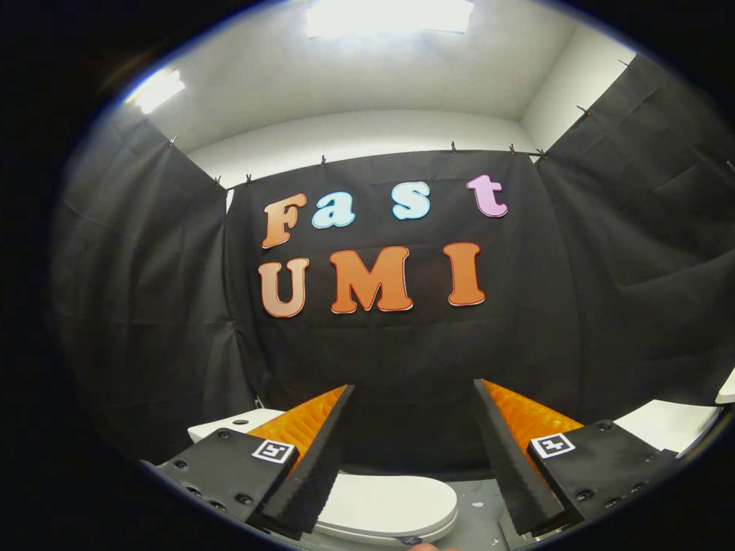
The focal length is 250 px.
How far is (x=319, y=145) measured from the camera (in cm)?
186.0

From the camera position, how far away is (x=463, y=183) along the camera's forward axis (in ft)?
4.237

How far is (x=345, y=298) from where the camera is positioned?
1.232 meters

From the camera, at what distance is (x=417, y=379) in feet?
3.483

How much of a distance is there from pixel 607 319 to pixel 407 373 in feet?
3.418

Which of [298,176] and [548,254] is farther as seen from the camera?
[298,176]

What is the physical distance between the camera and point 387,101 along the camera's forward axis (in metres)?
2.026

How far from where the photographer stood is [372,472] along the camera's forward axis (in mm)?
983

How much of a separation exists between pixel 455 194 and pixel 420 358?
101.8cm

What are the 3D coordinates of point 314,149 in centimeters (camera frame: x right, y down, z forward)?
(-49.9, -121.0, 184.5)

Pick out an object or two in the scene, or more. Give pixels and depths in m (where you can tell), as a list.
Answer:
- black cloth wall (408, 360): 1.095 m
- white cistern (235, 422)

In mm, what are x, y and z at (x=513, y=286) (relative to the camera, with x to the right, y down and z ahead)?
(703, 57, 1070)

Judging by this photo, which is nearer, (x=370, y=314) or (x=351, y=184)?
(x=370, y=314)

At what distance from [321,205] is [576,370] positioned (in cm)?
178.7

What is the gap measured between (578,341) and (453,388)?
0.706 metres

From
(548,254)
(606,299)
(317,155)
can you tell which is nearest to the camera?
(606,299)

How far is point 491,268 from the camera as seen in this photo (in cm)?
112.0

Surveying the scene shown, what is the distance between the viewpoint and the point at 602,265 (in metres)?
0.823
